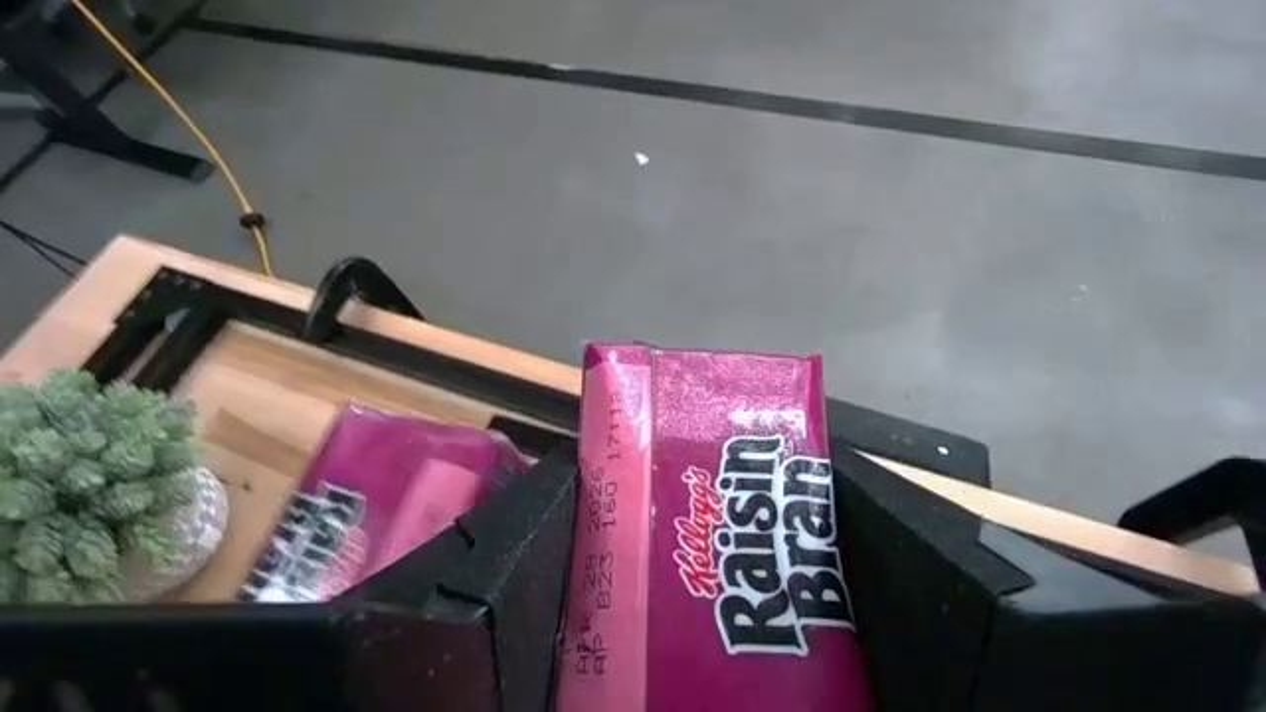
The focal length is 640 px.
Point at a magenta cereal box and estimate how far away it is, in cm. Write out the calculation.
Location: (709, 614)
Opposite edges: (576, 529), (835, 529)
Size in pixels = 835 − 576 = 259 px
True size ≈ 3.6 cm
Distance = focal length × true size ÷ size in pixels = 640 × 3.6 ÷ 259 = 8.9 cm
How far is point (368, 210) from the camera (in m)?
1.791
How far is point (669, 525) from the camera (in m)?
0.087
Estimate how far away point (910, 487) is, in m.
0.086
